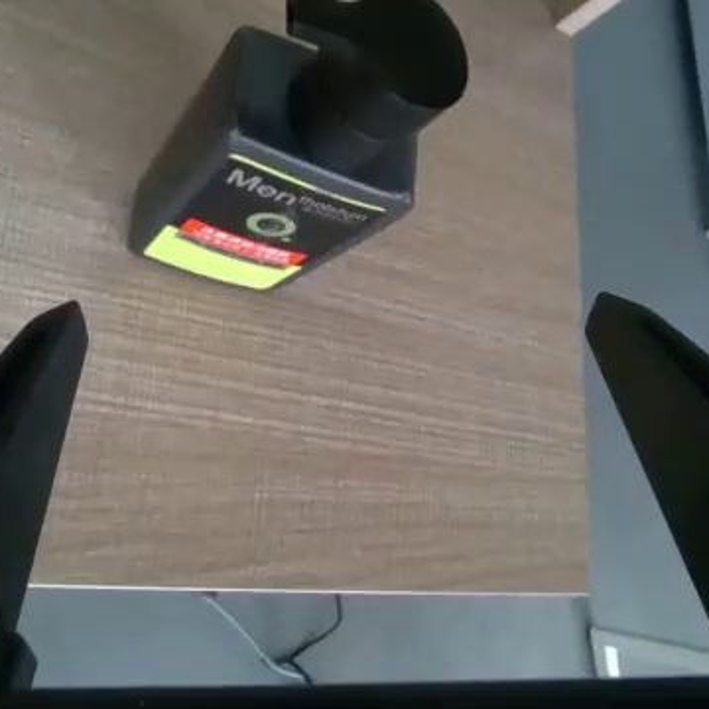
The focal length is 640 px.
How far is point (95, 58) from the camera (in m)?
0.246
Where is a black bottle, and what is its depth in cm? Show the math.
Pixel: (278, 180)
Edge pixels: (207, 78), (411, 206)
Size in the image = √((411 - 207)² + (206 - 78)²) = 241 px
Actual size ≈ 6.8 cm
Distance = focal length · actual size / size in the image = 640 · 6.8 / 241 = 18.1 cm
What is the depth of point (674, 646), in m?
1.454
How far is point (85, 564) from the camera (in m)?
0.212
